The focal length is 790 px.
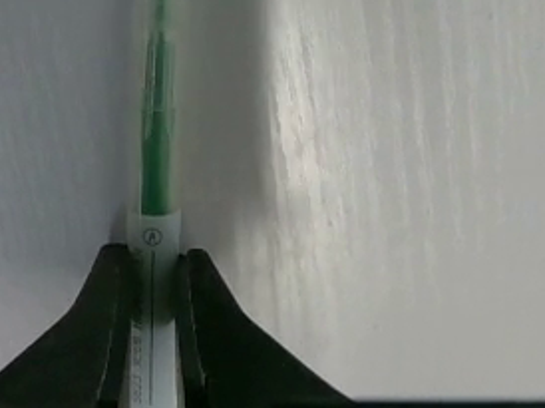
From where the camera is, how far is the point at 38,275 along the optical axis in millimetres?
148

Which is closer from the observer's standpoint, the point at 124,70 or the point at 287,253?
the point at 124,70

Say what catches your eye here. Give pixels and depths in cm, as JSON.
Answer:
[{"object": "green core", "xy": [156, 98], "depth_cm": 13.2}]

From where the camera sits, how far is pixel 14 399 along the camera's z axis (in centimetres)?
7.7

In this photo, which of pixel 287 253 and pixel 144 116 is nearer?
pixel 144 116

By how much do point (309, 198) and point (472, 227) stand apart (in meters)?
0.03

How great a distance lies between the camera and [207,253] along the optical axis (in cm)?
14.9

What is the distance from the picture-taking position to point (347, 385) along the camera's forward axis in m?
0.17

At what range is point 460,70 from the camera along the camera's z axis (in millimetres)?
145

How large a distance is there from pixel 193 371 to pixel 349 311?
0.08m

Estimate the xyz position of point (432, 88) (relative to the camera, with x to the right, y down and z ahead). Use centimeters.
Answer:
(2.9, -2.1, 14.5)

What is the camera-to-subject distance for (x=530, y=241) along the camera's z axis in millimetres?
164

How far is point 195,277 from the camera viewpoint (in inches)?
4.91

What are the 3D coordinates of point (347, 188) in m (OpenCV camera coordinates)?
(0.014, -0.003, 0.151)

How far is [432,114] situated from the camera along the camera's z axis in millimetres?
148

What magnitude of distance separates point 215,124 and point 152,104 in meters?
0.01

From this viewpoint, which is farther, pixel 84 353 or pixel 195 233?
pixel 195 233

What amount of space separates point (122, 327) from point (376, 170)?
0.202 feet
